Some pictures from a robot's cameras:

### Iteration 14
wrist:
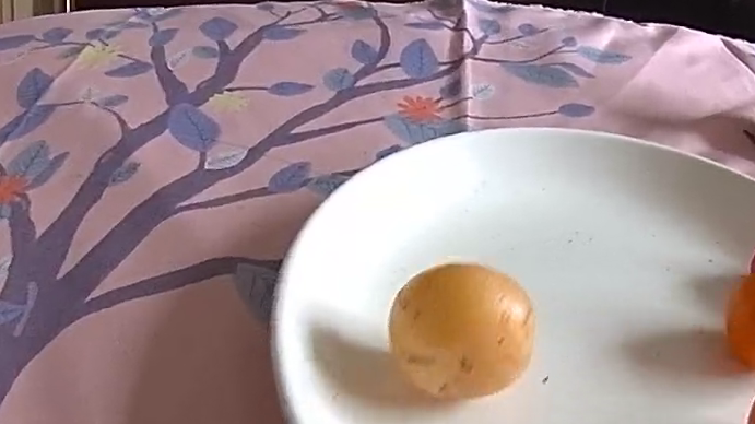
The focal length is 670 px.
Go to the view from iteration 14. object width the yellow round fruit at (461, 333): 4 cm.

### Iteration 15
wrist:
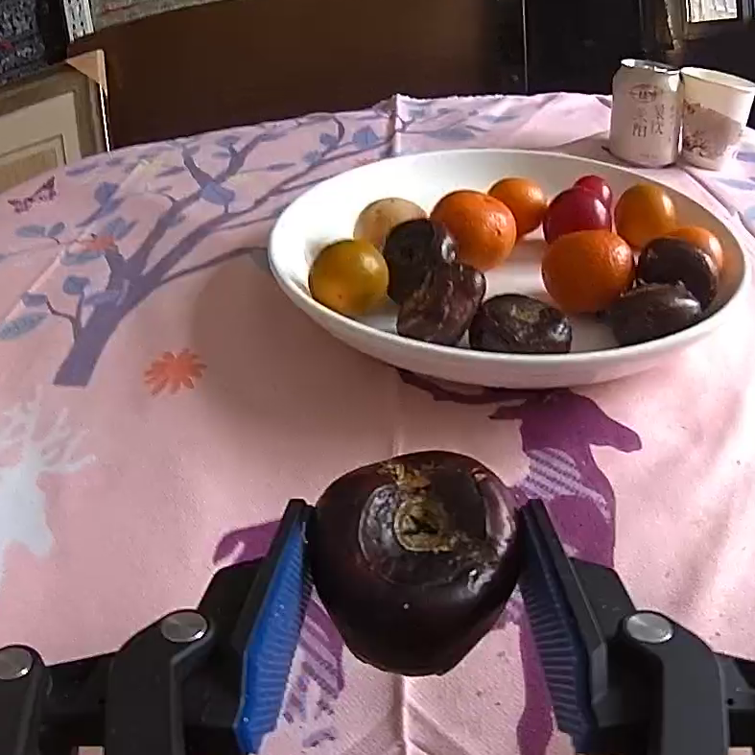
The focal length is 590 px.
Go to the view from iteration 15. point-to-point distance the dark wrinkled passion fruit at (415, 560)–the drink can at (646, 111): 47 cm.
